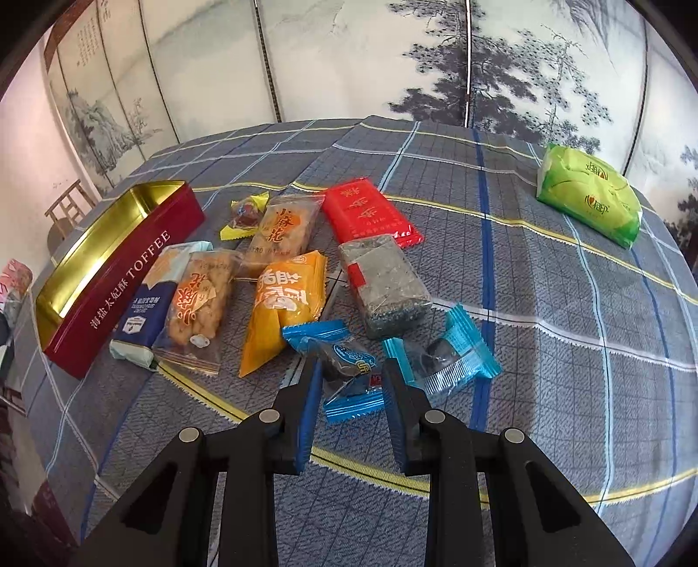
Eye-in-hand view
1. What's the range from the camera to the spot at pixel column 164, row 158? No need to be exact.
52 cm
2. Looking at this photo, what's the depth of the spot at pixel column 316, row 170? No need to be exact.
29 cm
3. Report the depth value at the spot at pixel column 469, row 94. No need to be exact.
42 cm
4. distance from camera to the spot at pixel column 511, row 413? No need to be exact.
12 cm
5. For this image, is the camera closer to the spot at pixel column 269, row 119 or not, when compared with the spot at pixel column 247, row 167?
no
